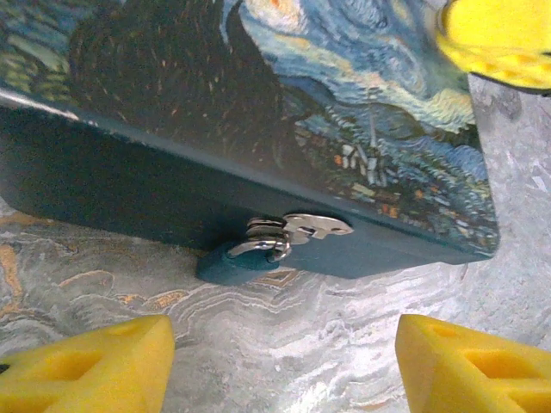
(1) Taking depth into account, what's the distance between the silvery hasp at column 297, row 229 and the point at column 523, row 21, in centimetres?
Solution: I get 11.4 cm.
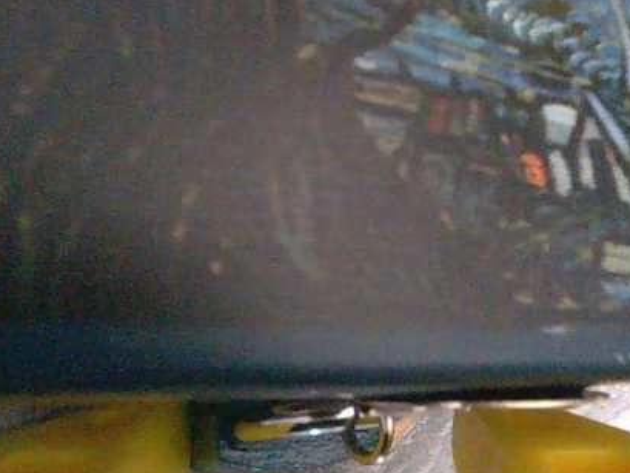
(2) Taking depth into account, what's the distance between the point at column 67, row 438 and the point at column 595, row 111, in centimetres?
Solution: I get 6.8 cm.
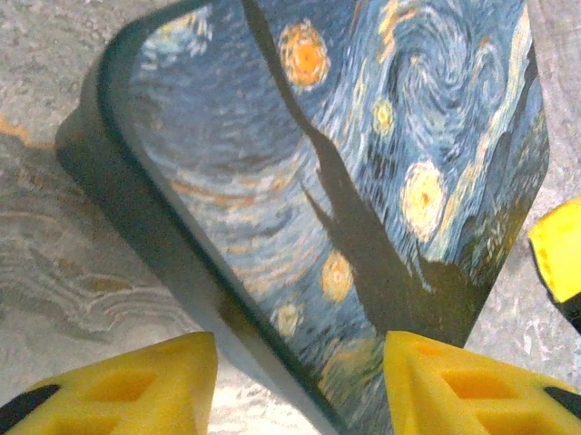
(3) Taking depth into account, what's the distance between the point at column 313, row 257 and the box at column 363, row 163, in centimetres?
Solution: I get 2.6 cm.
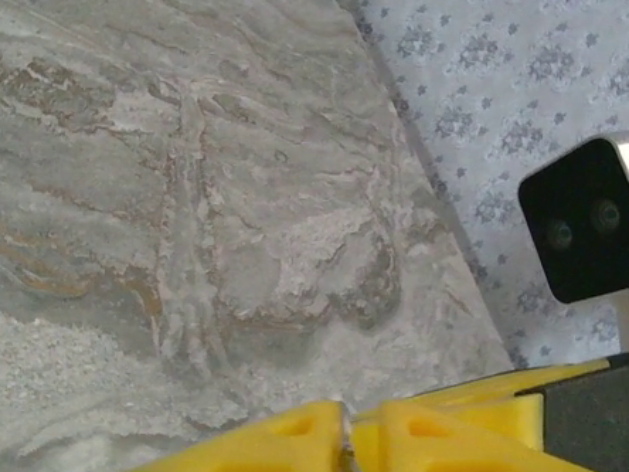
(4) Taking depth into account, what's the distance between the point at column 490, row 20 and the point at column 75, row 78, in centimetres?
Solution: I get 47.9 cm.
